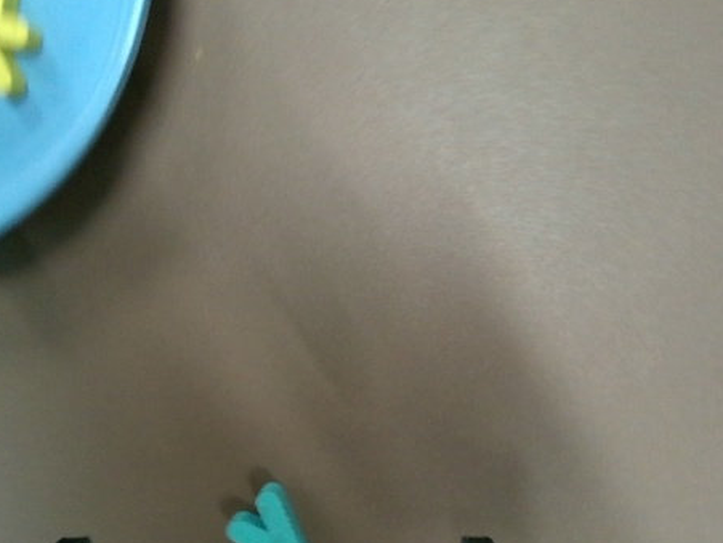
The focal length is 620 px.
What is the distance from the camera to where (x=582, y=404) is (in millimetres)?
191

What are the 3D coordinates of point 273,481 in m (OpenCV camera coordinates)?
(-0.030, 0.071, 0.203)

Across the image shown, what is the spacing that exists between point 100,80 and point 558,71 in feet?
0.432

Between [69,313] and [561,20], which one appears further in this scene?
[69,313]

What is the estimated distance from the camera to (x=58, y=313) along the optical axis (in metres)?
0.207

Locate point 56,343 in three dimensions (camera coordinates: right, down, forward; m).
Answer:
(-0.106, 0.025, 0.208)

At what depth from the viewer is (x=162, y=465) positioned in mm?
207

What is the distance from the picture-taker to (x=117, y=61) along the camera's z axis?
172 millimetres

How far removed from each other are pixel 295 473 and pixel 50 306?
10.2 cm

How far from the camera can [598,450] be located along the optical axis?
0.629 ft

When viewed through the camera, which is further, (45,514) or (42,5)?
(45,514)

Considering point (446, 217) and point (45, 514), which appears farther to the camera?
point (45, 514)

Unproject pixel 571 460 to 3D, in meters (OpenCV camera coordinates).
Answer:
(0.065, 0.059, 0.193)

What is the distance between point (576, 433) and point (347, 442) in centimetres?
7.1

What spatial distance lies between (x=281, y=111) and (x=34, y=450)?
14.8 cm

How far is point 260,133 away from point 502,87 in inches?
2.91

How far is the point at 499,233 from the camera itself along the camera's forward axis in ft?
0.627

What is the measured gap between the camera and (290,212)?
0.197 meters

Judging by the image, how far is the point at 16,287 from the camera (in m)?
0.208

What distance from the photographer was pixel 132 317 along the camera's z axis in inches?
8.04

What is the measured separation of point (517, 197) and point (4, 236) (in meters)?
0.170
